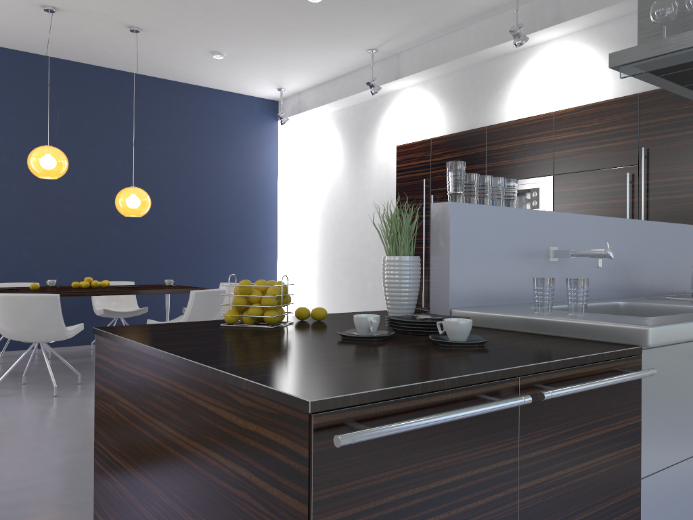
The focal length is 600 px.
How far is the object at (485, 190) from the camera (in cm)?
238.3
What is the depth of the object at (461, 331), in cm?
165.9
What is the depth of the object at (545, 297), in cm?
200.5
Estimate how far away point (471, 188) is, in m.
2.299
